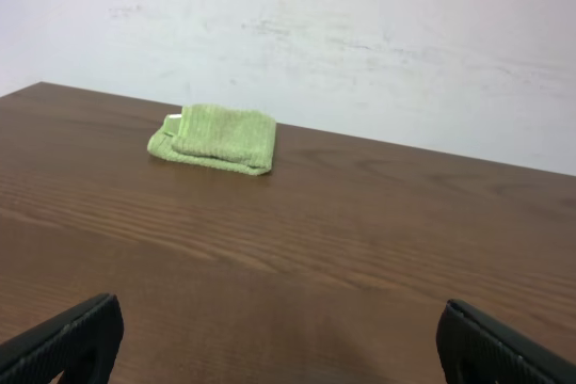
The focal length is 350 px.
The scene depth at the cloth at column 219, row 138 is 48.2 centimeters.
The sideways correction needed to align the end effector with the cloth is 8.1 centimeters to the left.
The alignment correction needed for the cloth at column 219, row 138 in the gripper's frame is 8.1 centimeters to the left and 7.2 centimeters down.
